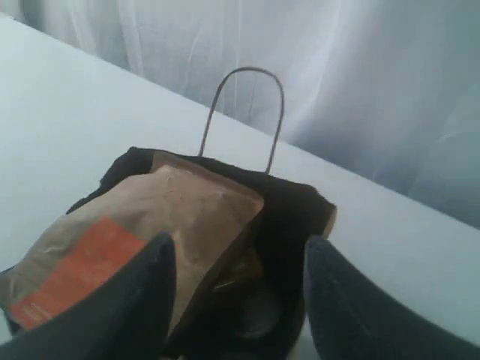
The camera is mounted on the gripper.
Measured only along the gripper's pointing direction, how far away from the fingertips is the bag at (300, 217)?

Approximately 0.211 m

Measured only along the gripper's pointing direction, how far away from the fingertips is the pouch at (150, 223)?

Approximately 0.153 m

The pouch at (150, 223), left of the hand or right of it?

Left

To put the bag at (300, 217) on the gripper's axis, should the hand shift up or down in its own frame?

Down

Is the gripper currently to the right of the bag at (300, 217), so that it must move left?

Nope

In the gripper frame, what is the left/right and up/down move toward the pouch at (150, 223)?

Left: 0.067 m and down: 0.073 m

